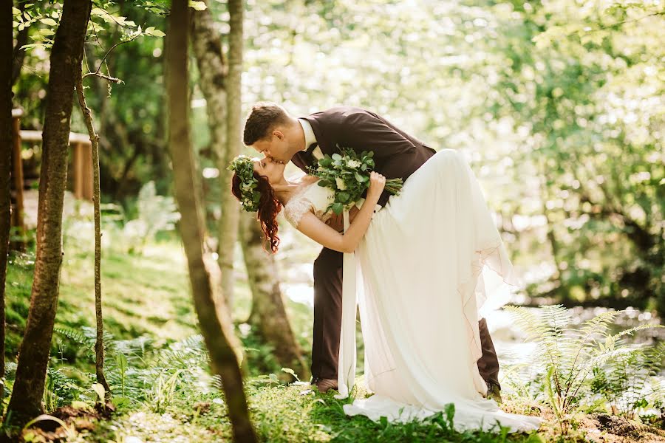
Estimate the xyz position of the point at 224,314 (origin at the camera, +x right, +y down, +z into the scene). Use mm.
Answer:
(-497, 430, 2668)

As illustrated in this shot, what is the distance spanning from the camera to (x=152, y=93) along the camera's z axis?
16141 millimetres

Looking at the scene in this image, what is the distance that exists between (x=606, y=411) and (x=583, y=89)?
8401 mm

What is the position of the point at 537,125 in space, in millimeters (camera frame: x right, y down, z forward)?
(4222, -1970, 11953)

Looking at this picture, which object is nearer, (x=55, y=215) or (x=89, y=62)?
(x=55, y=215)

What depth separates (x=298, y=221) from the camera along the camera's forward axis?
3.83 metres

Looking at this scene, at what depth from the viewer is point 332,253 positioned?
170 inches

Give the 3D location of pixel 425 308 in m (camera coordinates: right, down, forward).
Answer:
(0.61, 0.58, 3.85)

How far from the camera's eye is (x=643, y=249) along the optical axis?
13.0 m

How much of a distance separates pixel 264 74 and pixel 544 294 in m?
8.82

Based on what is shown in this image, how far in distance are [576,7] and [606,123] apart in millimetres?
3653

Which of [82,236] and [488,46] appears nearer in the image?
[82,236]

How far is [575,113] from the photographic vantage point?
39.9ft

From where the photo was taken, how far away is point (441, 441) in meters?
3.26

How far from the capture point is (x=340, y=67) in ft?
31.6

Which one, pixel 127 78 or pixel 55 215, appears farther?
pixel 127 78

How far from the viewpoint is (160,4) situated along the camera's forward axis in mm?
3795

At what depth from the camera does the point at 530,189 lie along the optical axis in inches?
606

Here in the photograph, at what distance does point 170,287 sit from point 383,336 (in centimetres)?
600

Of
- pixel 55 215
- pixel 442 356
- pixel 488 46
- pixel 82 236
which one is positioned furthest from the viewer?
pixel 488 46

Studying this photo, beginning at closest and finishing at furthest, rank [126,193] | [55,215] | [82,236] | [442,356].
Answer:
[55,215] < [442,356] < [82,236] < [126,193]

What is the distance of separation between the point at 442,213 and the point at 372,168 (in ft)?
1.82

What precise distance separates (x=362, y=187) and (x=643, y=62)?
182 inches
